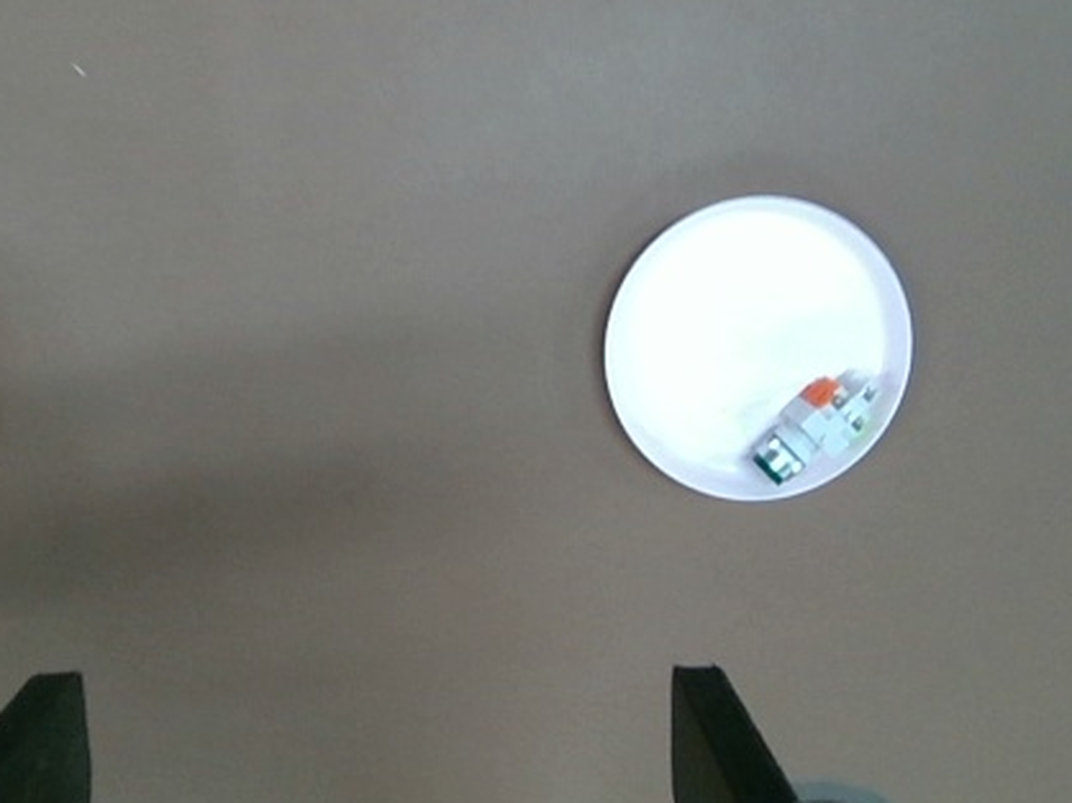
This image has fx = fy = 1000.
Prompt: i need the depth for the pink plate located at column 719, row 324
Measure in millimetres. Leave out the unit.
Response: 608

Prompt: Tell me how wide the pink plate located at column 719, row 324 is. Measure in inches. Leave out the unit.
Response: 7.3

